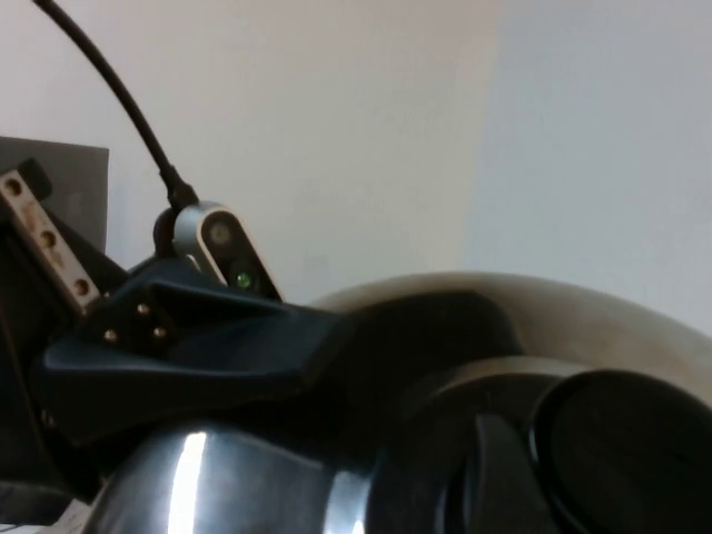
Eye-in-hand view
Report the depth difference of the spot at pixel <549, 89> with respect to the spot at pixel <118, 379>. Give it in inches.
About 18.9in.
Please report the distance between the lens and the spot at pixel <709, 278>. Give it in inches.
About 24.1in.
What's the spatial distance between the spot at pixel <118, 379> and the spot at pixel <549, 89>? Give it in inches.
About 22.4in.
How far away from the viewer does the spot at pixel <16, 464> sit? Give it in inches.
About 6.2in.
